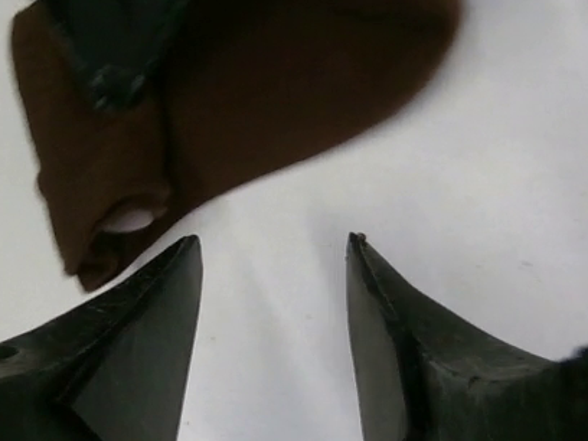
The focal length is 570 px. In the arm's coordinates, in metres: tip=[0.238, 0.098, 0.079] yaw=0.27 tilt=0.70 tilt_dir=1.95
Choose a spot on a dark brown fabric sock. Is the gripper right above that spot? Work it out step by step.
Dark brown fabric sock: at (323, 15)
Spot straight below the gripper: (295, 196)
Error right in the picture ≈ 0.010 m
Error up in the picture ≈ 0.068 m
Picture right, in the arm's axes = (cos(yaw), sin(yaw)) = (cos(0.27), sin(0.27)) = (0.964, 0.267)
Picture up, in the arm's axes = (-sin(yaw), cos(yaw)) = (-0.267, 0.964)
Move = error right * picture right + error up * picture up = 0.010 * (0.964, 0.267) + 0.068 * (-0.267, 0.964) = (-0.009, 0.068) m
Goal = tip + move = (0.238, 0.098) + (-0.009, 0.068) = (0.229, 0.166) m
Distance to move = sqrt((-0.009)^2 + 0.068^2) = 0.069 m
Lined up (within 0.02 m)? 0.069 >= 0.02, so no
